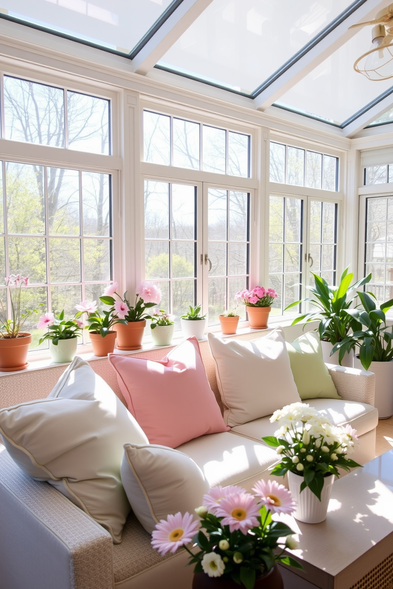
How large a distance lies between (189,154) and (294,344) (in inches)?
63.4

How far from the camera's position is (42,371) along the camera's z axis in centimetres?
241

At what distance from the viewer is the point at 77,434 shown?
157 cm

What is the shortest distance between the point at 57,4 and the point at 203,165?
147 centimetres

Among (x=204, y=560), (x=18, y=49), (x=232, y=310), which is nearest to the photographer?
(x=204, y=560)

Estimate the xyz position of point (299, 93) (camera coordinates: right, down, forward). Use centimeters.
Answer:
(89, -174, 400)

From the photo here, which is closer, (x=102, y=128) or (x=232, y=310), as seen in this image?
(x=102, y=128)

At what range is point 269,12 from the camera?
3.03 meters

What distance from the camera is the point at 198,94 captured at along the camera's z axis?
11.0 ft

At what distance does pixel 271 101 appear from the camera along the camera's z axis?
373 centimetres

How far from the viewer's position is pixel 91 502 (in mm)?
1513

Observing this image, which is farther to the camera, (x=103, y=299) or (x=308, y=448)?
(x=103, y=299)

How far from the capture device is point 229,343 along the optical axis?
2812 millimetres

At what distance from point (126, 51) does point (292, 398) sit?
7.85ft

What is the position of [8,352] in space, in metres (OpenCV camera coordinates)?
(-0.96, 0.30, 2.35)

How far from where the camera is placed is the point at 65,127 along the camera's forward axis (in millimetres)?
2766

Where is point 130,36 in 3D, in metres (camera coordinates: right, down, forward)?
(-0.40, -1.56, 2.79)

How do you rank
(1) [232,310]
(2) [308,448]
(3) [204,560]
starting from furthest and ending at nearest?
(1) [232,310] > (2) [308,448] > (3) [204,560]

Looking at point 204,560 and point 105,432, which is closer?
point 204,560

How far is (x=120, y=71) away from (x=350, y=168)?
295 centimetres

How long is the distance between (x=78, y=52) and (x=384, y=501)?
2.77 m

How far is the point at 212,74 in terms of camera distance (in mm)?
3328

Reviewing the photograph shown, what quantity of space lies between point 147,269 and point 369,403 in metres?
1.76
